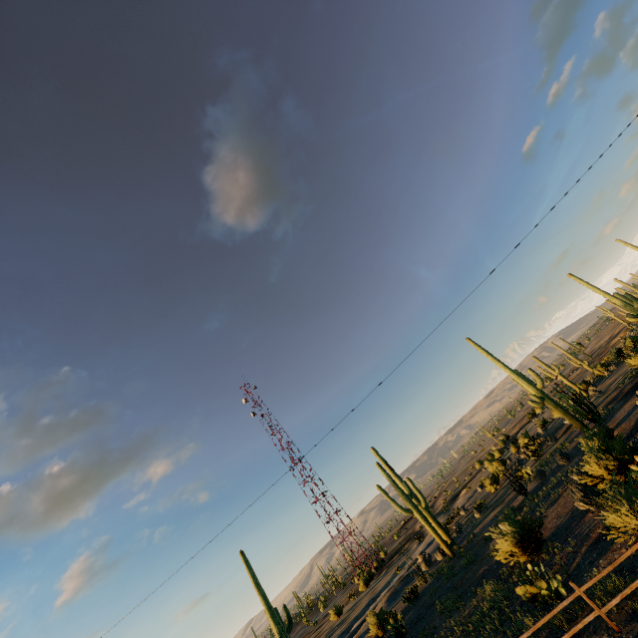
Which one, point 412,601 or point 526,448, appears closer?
point 412,601

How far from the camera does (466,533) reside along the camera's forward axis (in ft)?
89.9

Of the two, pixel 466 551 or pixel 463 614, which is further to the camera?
pixel 466 551

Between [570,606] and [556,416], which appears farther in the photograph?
[556,416]

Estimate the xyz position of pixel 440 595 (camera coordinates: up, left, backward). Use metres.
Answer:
(-16.45, -7.20, -18.97)

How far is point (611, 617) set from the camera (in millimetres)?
7328

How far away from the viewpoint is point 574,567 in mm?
10430

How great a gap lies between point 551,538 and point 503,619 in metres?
4.32

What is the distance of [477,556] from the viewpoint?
19.9 m

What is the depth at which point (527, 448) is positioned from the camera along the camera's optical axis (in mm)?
40750

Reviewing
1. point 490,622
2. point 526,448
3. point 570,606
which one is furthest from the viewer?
point 526,448

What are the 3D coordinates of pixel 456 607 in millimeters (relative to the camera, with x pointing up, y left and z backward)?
(-13471, -6398, -14891)

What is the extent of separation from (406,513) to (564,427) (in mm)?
21948

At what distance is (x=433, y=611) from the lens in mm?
17562

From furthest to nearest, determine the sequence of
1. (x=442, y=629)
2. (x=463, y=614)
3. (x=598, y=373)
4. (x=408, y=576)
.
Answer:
(x=598, y=373), (x=408, y=576), (x=442, y=629), (x=463, y=614)

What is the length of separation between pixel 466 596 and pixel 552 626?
28.2ft

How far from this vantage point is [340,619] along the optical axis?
50.5 m

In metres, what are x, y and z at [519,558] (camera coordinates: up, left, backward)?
(-10.03, -8.40, -13.34)

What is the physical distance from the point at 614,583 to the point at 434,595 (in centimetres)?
1599

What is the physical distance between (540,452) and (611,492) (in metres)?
27.3

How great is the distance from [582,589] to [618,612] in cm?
100

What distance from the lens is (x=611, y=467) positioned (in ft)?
39.7

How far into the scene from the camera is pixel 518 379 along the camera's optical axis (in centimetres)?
2527
